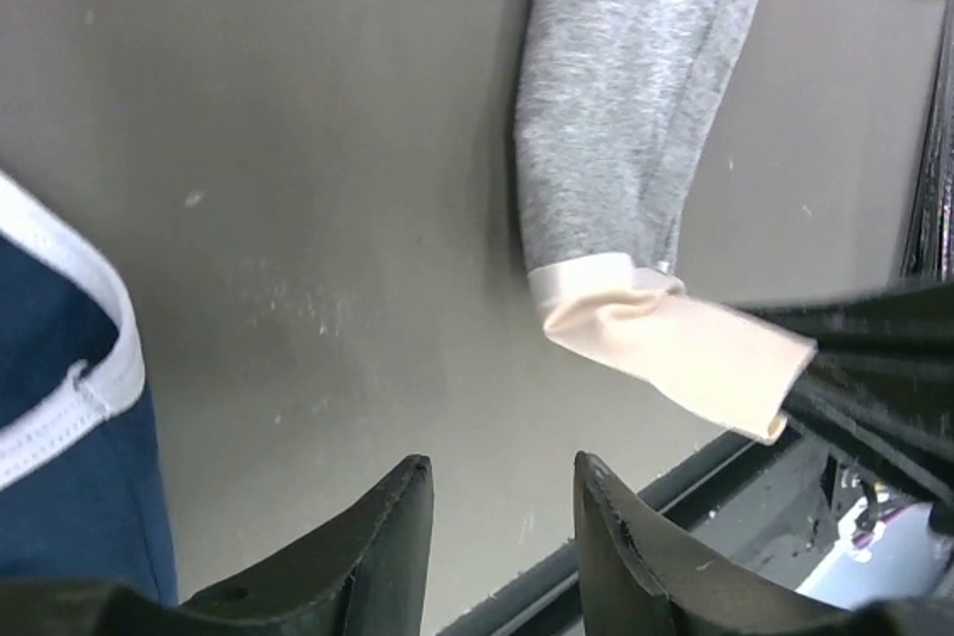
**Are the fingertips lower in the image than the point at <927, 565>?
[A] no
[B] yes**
A

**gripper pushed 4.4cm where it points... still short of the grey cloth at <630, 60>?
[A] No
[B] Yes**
B

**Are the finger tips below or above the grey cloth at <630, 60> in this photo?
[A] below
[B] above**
A

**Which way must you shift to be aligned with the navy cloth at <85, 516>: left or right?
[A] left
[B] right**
A

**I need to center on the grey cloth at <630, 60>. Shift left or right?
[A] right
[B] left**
A

